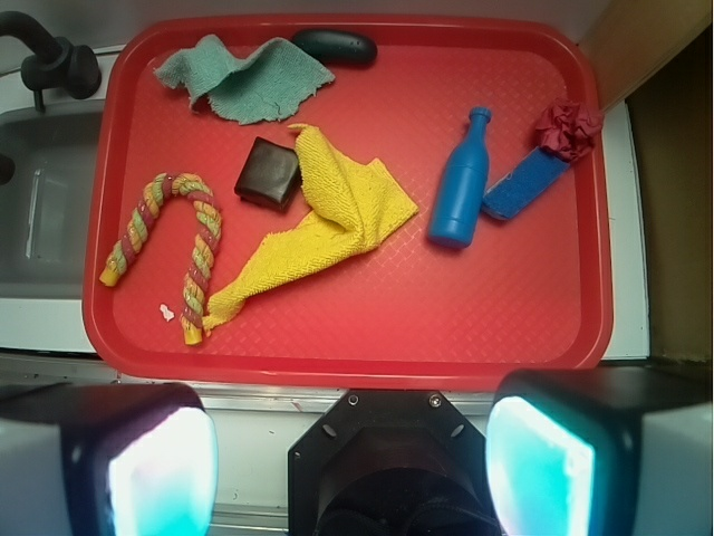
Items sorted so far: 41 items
> Please compute the straight-line distance between the point at <544, 160> and the point at <431, 388>. Answer in inches. Digits only.
7.8
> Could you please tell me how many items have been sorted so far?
41 items
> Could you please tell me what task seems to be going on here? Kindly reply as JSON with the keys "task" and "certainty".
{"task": "picking up or sorting assorted small objects on a tray", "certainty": "moderate, as nothing is being held yet"}
> The point at <431, 388> — depth (inches)? Digits only.
10.8
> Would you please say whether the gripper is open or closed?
It is open.
> Is the point at <121, 245> more distant from the camera than 28 inches?
no
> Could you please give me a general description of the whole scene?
A tray with a raised rim holds an assortment of small items, including two cloths, a bottle-shaped object, a twisted rope-like piece and a dark block. A grey sink with a dark tap is on the left, and a wooden surface is at the upper right. The two sides of a gripper, with brightly glowing faces, are at the bottom of the view.
